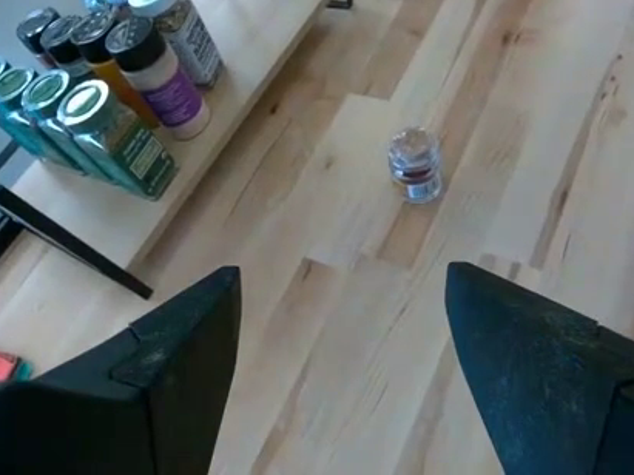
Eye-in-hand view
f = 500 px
**Measuring each object's horizontal distance from the right edge of the image, which is closer, the spice jar near (162, 5) or the small jar near (414, 151)?
A) the spice jar
B) the small jar**
B

**Which side of the small jar near (414, 151) is the inner side, facing the spice jar near (162, 5), in the image, left or right?
A) right
B) left**
B

